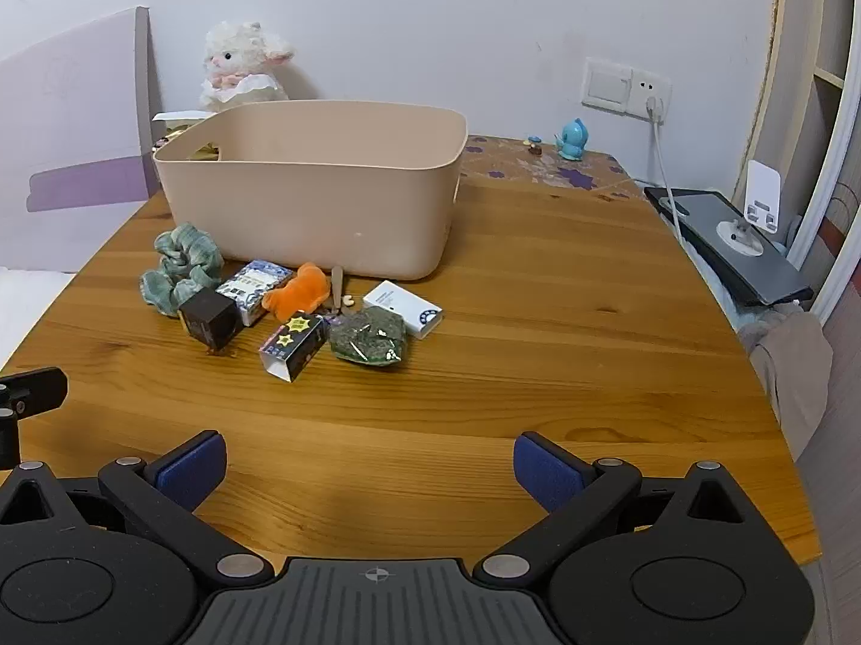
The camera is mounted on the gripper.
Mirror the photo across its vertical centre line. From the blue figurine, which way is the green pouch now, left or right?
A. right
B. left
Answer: A
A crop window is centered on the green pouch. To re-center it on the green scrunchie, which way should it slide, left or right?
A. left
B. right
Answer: A
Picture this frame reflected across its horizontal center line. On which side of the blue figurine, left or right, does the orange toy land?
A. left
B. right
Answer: A
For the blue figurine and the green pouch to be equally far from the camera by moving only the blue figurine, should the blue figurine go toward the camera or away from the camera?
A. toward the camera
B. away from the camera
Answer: A
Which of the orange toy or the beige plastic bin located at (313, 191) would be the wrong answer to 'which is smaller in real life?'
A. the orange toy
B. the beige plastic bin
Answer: B
